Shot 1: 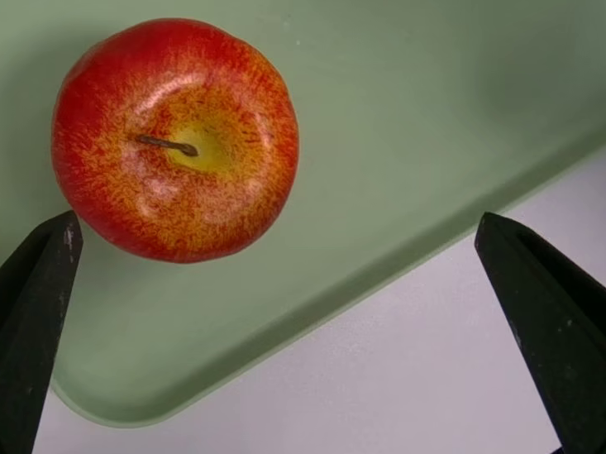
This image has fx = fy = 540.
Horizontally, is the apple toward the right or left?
Left.

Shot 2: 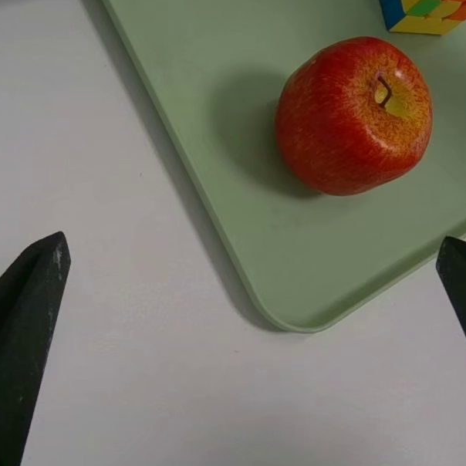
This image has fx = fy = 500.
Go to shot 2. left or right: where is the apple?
Right.

